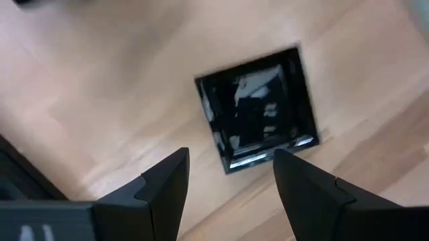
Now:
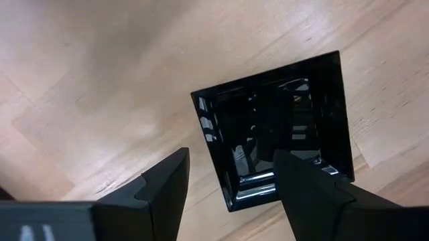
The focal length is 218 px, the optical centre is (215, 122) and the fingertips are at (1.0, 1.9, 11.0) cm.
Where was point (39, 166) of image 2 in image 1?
[68, 147]
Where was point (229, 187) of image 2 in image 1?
[226, 157]
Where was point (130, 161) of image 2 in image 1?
[144, 140]
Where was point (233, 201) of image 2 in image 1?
[229, 167]
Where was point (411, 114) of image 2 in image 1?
[360, 95]
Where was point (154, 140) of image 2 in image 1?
[164, 121]
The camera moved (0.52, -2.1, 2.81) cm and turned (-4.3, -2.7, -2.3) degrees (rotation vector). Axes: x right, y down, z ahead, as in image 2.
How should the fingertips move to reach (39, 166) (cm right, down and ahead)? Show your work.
Same point in image 1: (68, 147)
Lens distortion: small
With the camera's turn undone = (68, 147) rotated by (4.3, 2.7, 2.3) degrees = (83, 125)
Parallax in x = 83 − 39 = 44 px
Pixels from centre = 83 − 215 = -132 px
Depth = (focal length × move right − pixels from centre × move ahead) / parallax = (218 × 0.52 − (-132) × 2.81) / 44 = (113.36 − (-370.92)) / 44 = 484.28 / 44 = 11.0 cm
Right of the camera = (x − centre x) × depth / focal length = (39 − 215) × 11.0 / 218 = -8.9 cm
Down from the camera = (y − centre y) × depth / focal length = (166 − 122) × 11.0 / 218 = 2.2 cm
From the fingertips = (right, down, depth) − fingertips = (-8.9, 2.2, 11.0) − (1.0, 1.9, 11.0) = (-9.9, 0.3, 0.0) cm
Between the fingers? no
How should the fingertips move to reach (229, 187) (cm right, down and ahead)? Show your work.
Same point in image 1: (226, 157)
Lens distortion: small
With the camera's turn undone = (226, 157) rotated by (4.3, 2.7, 2.3) degrees = (235, 141)
Parallax in y = 141 − 187 = -46 px
Pixels from centre = 141 − 122 = 19 px
Depth = (focal length × move down − pixels from centre × move ahead) / parallax = (218 × (-2.1) − 19 × 2.81) / (-46) = (-457.8 − 53.39) / (-46) = -511.19 / (-46) = 11.1 cm
Right of the camera = (x − centre x) × depth / focal length = (229 − 215) × 11.1 / 218 = 0.7 cm
Down from the camera = (y − centre y) × depth / focal length = (187 − 122) × 11.1 / 218 = 3.3 cm
From the fingertips = (right, down, depth) − fingertips = (0.7, 3.3, 11.1) − (1.0, 1.9, 11.0) = (-0.3, 1.4, 0.1) cm
Between the fingers? maybe
